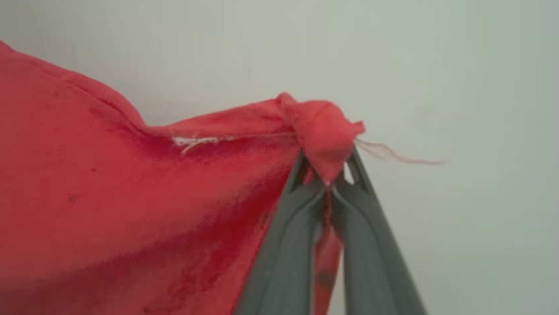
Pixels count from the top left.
Find the distance between the spot at (306, 34) and the camera. [millimetres] Reply in plain English.
Relative to the camera, the spot at (306, 34) sits at a depth of 318 millimeters.

Is the spot at (427, 224) out past 200 millimeters from the camera? Write 1 for yes and 0 for no.
1

What's the depth of the spot at (484, 54) in this frame, in millimetres? Reply in plain English.
The z-distance from the camera to the spot at (484, 54) is 272 millimeters.

Camera-to-spot at (337, 43) range, in millimetres? Reply in plain English.
Relative to the camera, the spot at (337, 43) sits at a depth of 310 millimeters.

